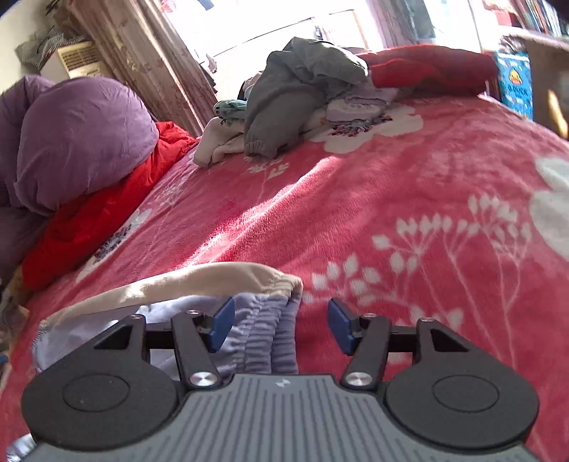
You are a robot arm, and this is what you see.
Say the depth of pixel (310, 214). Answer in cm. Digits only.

28.3

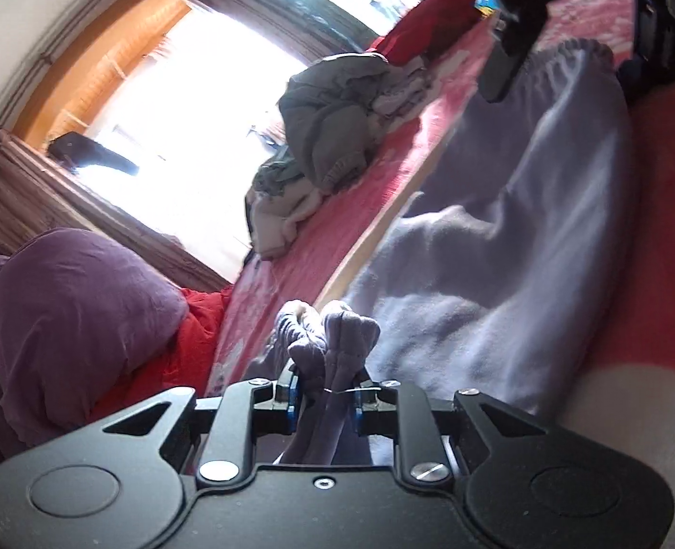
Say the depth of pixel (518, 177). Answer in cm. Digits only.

15.8

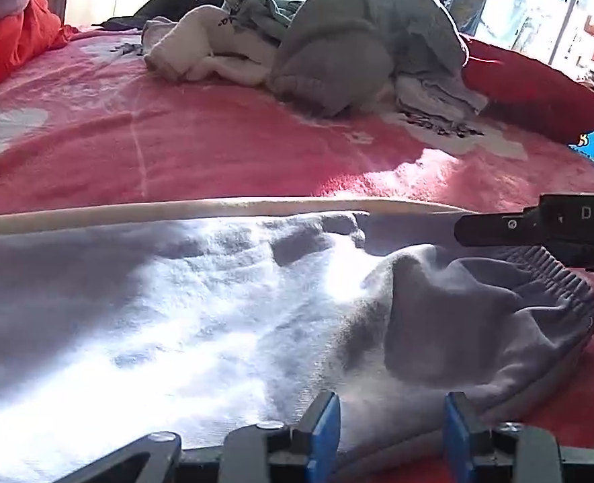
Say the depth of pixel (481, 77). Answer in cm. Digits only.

67.8

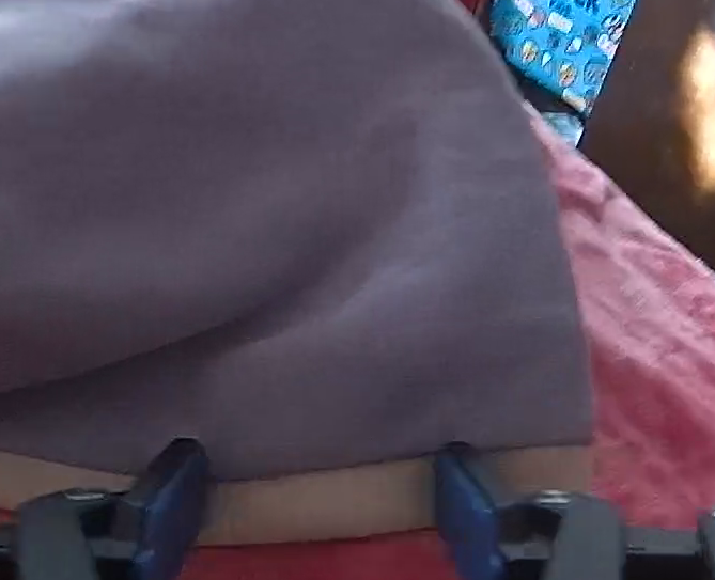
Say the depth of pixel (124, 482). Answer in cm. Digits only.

14.2

